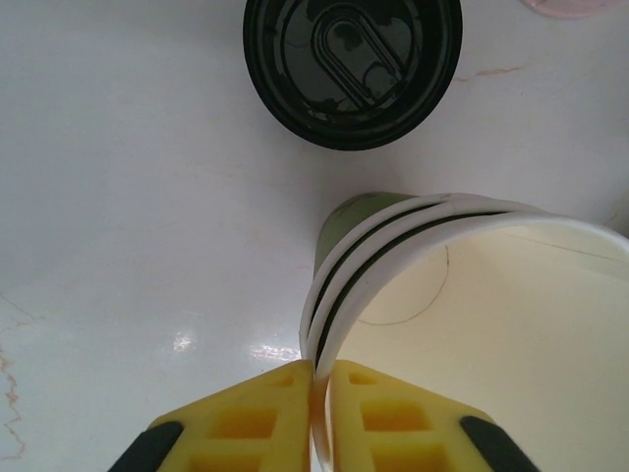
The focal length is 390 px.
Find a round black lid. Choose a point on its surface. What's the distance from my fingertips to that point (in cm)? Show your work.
Where the fingertips would meet: at (321, 379), depth ≈ 9.4 cm
Round black lid: at (353, 59), depth ≈ 17.9 cm
Ahead = object depth − fingertip depth = 17.9 − 9.4 = 8.5 cm
Right of the fingertips ≈ 1.6 cm
Down from the fingertips ≈ -11.7 cm
Straight-line distance = √(ahead² + right² + down²) = √(8.5² + 1.6² + (-11.7)²) = 14.5 cm
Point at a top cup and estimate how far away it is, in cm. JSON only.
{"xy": [491, 296], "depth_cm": 13.7}
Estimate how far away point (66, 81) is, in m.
0.195
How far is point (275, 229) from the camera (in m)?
0.220
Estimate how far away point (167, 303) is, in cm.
22.6
